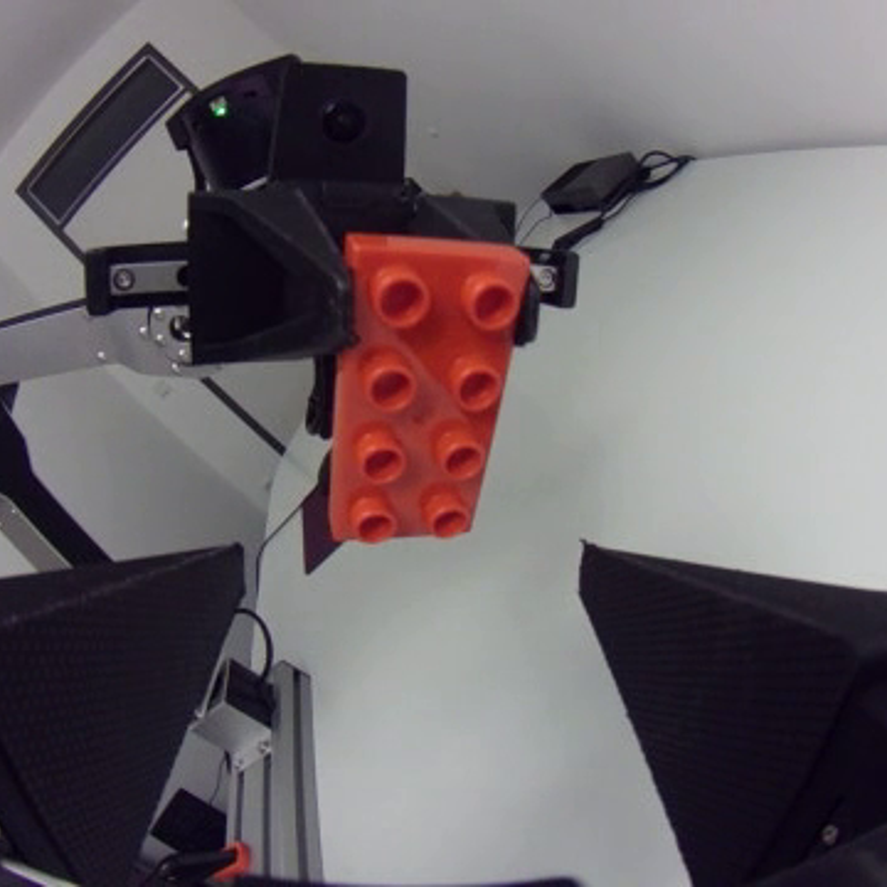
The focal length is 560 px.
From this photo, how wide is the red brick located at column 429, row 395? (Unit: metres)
Approx. 0.030 metres
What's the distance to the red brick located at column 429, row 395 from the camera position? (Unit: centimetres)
Approx. 10.5 centimetres
